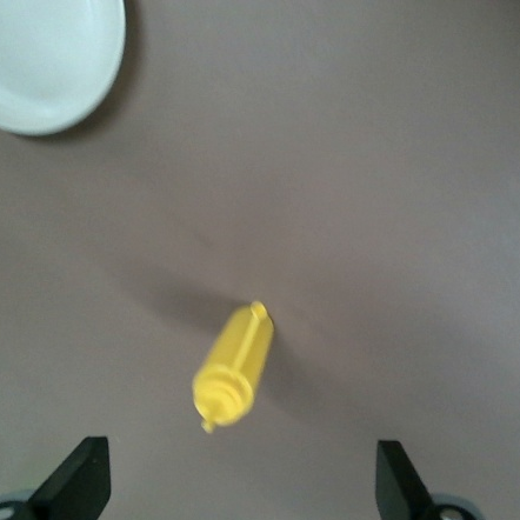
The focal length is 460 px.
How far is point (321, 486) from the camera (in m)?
0.544
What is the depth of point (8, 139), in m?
0.454
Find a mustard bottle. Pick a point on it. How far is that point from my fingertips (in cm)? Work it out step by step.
Where the fingertips would meet: pixel (247, 450), depth ≈ 16.4 cm
Mustard bottle: pixel (233, 368), depth ≈ 36.0 cm
Ahead = object depth − fingertip depth = 36.0 − 16.4 = 19.6 cm
Right of the fingertips ≈ -2.4 cm
Down from the fingertips ≈ 0.7 cm
Distance = √(ahead² + right² + down²) = √(19.6² + (-2.4)² + 0.7²) = 19.8 cm
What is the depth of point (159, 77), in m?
0.420
